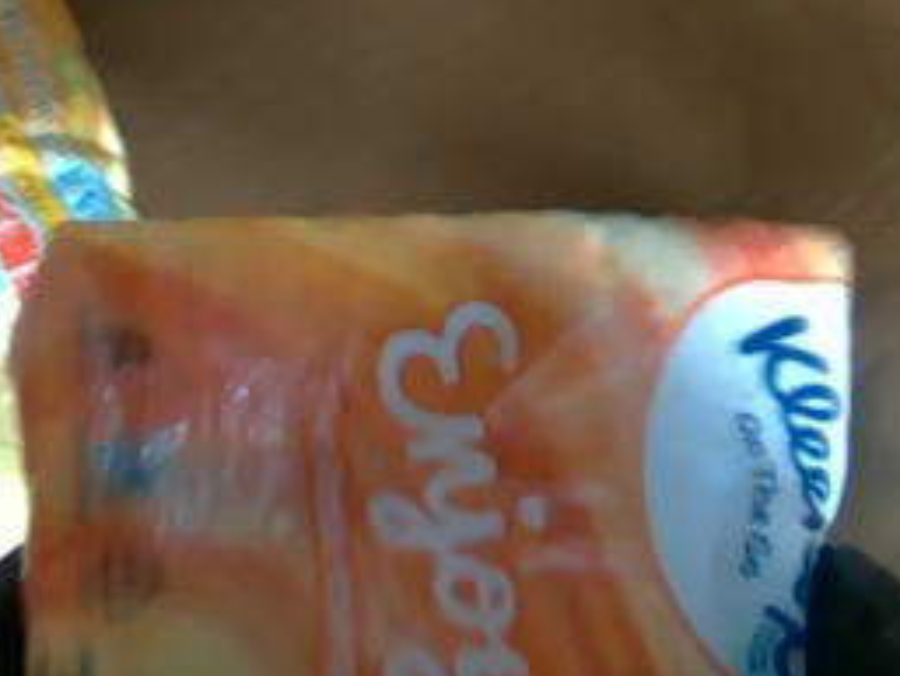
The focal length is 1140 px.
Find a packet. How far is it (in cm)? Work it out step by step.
Position in the image: (435, 450)
Endpoints: (34, 527), (829, 522)
Span in pixels = sqrt((829 - 34)**2 + (527 - 522)**2) = 795 px
Actual span ~ 5.9 cm
Depth = focal length * actual span / span in pixels = 1140 * 5.9 / 795 = 8.5 cm
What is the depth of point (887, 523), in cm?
32.4
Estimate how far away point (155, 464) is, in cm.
8.2
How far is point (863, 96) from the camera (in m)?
0.331
